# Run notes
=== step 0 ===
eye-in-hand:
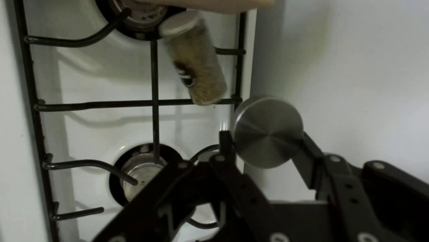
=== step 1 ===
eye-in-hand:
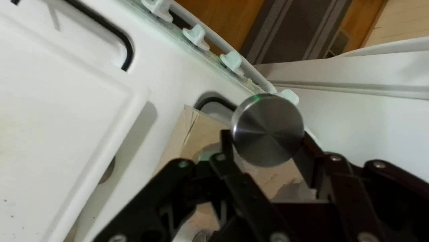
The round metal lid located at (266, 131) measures 4.4 centimeters across.
